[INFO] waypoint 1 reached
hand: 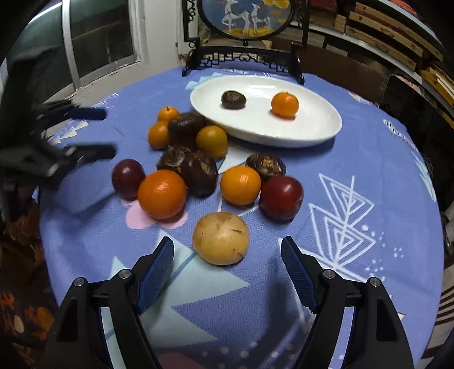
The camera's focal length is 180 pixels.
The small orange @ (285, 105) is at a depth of 236 mm.
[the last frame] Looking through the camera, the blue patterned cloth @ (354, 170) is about 199 mm away.
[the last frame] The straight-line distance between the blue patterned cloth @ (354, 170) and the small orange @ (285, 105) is 142 mm.
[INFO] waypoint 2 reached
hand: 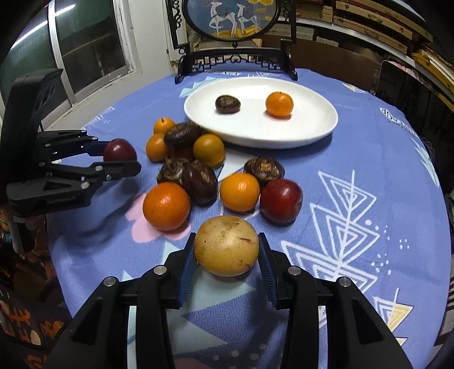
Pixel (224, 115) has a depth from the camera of 267 mm.
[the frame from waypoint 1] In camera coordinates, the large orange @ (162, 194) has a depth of 131 mm.
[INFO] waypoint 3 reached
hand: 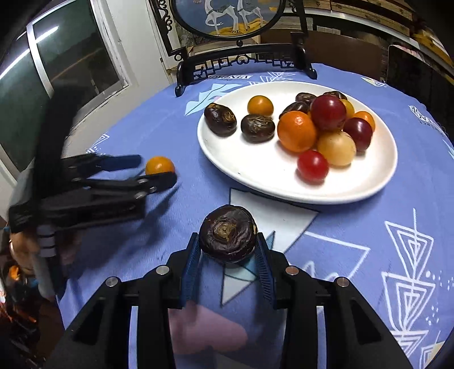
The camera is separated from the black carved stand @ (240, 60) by 393 mm.
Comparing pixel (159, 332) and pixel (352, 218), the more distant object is pixel (352, 218).
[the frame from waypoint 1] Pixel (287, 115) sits 248 mm from the camera.
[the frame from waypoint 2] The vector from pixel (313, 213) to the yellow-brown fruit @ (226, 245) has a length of 106 mm.
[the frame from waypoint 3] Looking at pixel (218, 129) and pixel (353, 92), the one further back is pixel (353, 92).
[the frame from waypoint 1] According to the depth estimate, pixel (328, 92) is 408 mm from the camera.
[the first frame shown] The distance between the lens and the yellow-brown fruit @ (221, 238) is 113 mm.
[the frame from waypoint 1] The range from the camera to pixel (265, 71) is 489 mm.
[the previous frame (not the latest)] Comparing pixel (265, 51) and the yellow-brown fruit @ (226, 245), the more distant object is pixel (265, 51).
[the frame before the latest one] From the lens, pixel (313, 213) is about 158 mm away.
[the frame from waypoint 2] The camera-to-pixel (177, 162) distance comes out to 181 mm.
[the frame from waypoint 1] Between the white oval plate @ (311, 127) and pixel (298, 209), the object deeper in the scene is the white oval plate @ (311, 127).
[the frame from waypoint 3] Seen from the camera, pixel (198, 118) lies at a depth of 285 mm.
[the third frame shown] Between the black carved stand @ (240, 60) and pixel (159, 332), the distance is 554 mm.
